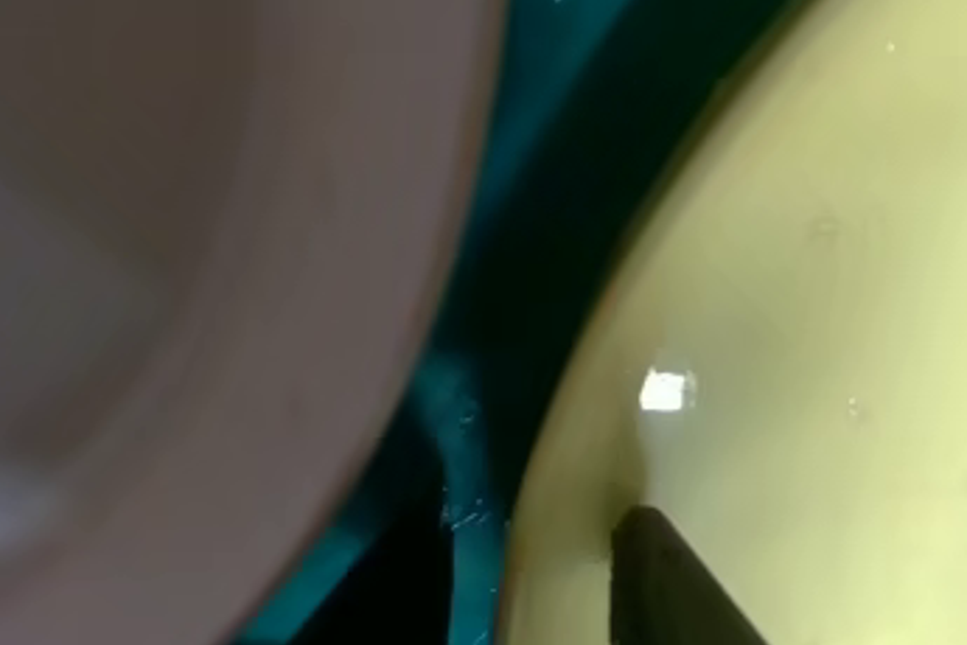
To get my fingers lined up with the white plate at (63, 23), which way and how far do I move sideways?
left by 1.4 inches
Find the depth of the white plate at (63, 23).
approximately 2.8 inches
